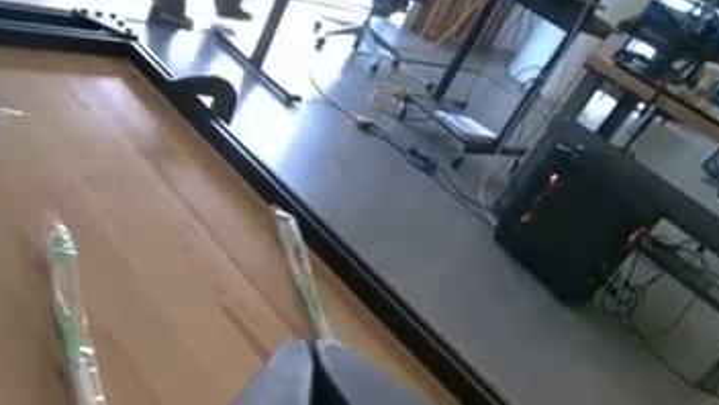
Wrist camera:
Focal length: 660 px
> Find the depth of pixel column 521, row 324.
a. 255.9 centimetres
b. 156.1 centimetres
c. 95.2 centimetres
a
> Am I right that pixel column 640, row 275 is closer to the camera than pixel column 380, row 281, or not?
a. Yes
b. No
b
> How much distance separates the camera from pixel column 291, row 399?
a. 1.0 centimetres
b. 2.0 centimetres
c. 7.8 centimetres
d. 4.0 centimetres
c
> Please compute the straight-line distance between pixel column 197, row 332 and pixel column 380, row 281.
a. 19.2 centimetres
b. 9.4 centimetres
a
> Checking: how far is pixel column 503, row 37 from my camera right now?
a. 859.5 centimetres
b. 431.8 centimetres
b
> I want to know how far pixel column 311, row 397 is from the camera.
a. 3.9 centimetres
b. 8.2 centimetres
b
> Is pixel column 197, row 332 less than 30 centimetres out from the lens?
a. Yes
b. No
b
> How far off is pixel column 521, row 324 from pixel column 311, row 397?
a. 425.9 centimetres
b. 157.0 centimetres
c. 258.6 centimetres
d. 701.6 centimetres
c
